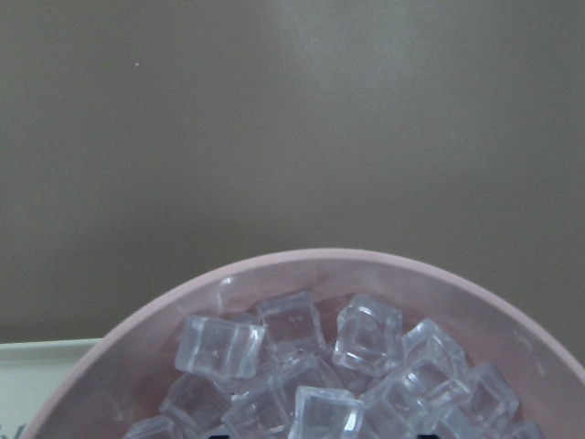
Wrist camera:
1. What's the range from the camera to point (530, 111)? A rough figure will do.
11 inches.
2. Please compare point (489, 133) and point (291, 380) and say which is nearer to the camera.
Point (291, 380).
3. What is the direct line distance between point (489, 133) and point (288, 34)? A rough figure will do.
6 inches.
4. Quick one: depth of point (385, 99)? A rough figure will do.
11 inches.
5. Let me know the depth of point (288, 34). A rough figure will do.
11 inches.
